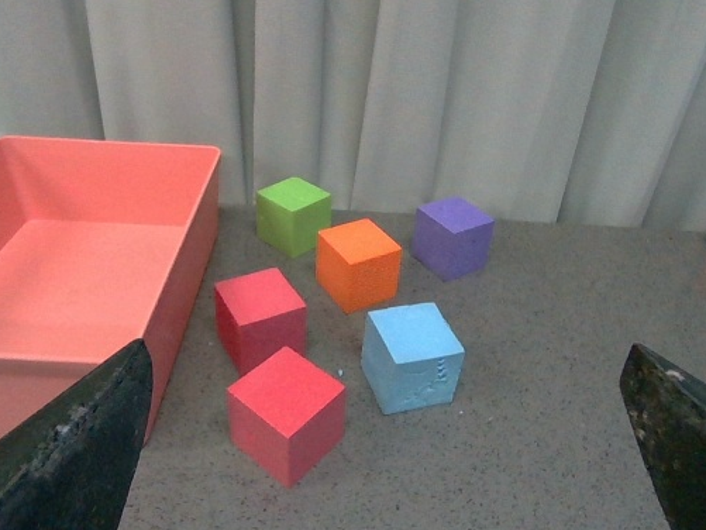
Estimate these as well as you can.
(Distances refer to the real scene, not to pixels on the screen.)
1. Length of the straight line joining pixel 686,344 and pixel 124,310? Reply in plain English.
Just about 54.4 centimetres.
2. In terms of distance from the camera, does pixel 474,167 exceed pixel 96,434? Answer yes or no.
Yes.
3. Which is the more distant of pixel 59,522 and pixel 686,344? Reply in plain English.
I'd go with pixel 686,344.
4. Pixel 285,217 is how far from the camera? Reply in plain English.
60.1 centimetres, roughly.
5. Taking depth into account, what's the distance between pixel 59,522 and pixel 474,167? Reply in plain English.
I get 66.8 centimetres.
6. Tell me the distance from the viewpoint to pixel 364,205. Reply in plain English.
I'd say 71.9 centimetres.
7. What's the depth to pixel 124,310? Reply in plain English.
That's 52.5 centimetres.
